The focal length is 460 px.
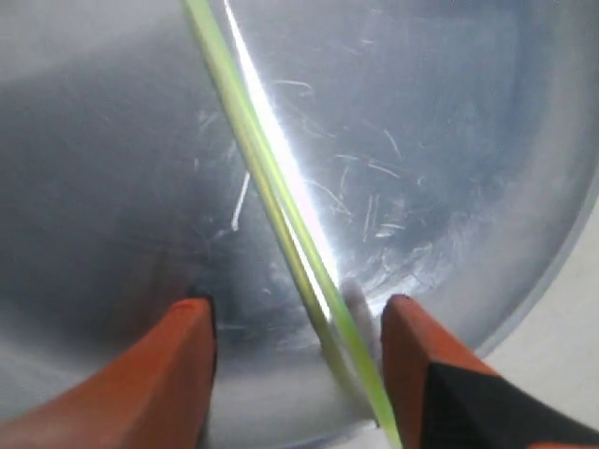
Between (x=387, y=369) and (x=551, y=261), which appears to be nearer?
(x=387, y=369)

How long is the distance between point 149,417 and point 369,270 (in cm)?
8.4

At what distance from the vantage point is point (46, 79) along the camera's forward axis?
0.121 metres

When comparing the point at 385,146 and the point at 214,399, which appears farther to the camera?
the point at 385,146

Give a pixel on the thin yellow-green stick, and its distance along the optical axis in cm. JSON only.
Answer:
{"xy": [265, 187], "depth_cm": 13.4}

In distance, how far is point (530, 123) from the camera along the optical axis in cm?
15.5

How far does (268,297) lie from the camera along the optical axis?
131 mm

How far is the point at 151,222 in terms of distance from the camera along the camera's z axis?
0.410 ft

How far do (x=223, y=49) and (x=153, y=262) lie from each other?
6.4 cm

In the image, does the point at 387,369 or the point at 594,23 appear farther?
the point at 594,23

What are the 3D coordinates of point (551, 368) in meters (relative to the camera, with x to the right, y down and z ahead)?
(0.086, 0.055, 0.157)

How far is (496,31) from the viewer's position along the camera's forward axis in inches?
6.13

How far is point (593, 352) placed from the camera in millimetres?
162

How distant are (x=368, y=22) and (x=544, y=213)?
0.084 metres

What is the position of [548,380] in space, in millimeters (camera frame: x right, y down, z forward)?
(84, 59, 156)

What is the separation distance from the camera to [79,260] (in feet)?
0.393

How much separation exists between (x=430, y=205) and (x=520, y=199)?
3.2 cm

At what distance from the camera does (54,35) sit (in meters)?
0.122
